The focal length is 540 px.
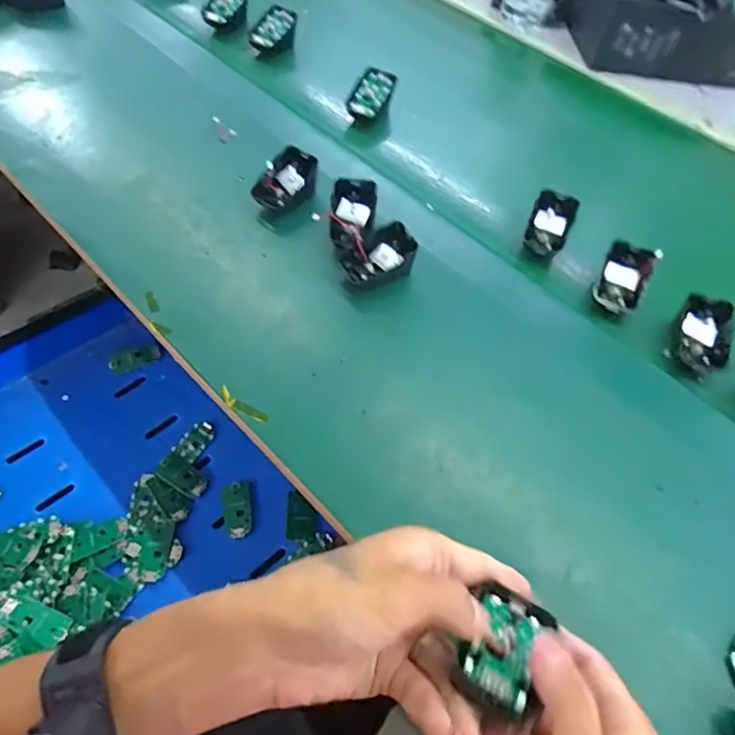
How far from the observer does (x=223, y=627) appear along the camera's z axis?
0.780ft

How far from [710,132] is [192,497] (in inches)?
31.60

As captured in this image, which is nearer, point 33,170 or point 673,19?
point 33,170

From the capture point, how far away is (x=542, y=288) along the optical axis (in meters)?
0.548

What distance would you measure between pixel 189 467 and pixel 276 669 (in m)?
0.437

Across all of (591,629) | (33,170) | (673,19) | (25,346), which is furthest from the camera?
(673,19)

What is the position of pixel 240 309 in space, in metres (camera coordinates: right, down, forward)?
(-0.115, -0.052, 0.491)

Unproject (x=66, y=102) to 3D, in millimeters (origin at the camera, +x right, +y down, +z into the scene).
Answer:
(-358, -315, 644)

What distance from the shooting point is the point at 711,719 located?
34.2 centimetres

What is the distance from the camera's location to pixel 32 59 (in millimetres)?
722

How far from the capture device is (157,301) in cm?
48.4

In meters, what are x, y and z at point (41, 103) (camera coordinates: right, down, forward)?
(-0.388, -0.314, 0.644)

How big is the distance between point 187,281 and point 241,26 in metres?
0.475

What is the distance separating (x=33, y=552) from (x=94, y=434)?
0.147 metres

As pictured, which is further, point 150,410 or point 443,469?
point 150,410

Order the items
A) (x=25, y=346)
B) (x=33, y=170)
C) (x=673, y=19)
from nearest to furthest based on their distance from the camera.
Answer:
1. (x=33, y=170)
2. (x=25, y=346)
3. (x=673, y=19)

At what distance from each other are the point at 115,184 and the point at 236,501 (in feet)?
1.194

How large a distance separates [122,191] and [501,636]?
52.4 cm

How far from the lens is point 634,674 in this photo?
35.8cm

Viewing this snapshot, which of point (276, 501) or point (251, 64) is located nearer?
point (276, 501)

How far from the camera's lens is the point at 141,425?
2.195 feet

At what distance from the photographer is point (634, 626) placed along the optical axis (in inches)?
14.64

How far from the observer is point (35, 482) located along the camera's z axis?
2.036 ft
